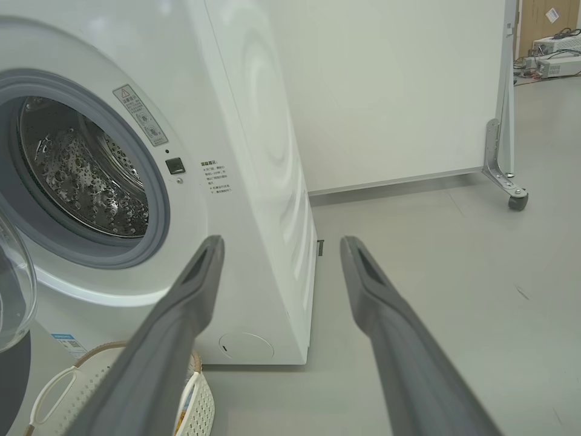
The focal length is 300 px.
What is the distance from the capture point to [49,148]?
0.57 meters

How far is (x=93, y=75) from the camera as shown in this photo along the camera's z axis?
33.0 centimetres

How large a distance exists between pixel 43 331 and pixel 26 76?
2.813 ft

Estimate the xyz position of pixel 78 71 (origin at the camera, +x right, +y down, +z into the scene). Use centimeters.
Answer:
(-24.1, -16.8, 32.8)

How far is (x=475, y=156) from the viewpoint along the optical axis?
3.188 feet

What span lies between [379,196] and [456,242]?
0.36m

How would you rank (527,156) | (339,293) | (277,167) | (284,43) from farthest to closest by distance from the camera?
(527,156), (284,43), (339,293), (277,167)

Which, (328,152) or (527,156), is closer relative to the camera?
(328,152)

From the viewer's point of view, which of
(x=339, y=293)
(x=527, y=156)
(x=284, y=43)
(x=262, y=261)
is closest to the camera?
(x=262, y=261)

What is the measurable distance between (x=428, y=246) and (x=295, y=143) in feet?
1.49

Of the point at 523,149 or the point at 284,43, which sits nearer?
the point at 284,43

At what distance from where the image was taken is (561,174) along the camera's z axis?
3.215 ft

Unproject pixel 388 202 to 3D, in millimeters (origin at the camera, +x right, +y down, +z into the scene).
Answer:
(341, -54, 1067)

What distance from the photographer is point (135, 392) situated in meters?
0.05

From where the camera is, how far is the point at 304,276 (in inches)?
26.06

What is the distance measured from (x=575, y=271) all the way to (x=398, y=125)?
57.1cm

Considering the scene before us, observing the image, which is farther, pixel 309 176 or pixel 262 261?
pixel 309 176

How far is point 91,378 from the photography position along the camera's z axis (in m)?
0.53

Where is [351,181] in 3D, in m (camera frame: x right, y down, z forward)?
(0.206, -0.126, 1.046)

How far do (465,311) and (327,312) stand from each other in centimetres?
28.8

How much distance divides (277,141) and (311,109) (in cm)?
41.3

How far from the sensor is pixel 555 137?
3.984 feet

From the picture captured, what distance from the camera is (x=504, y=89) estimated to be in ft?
2.85
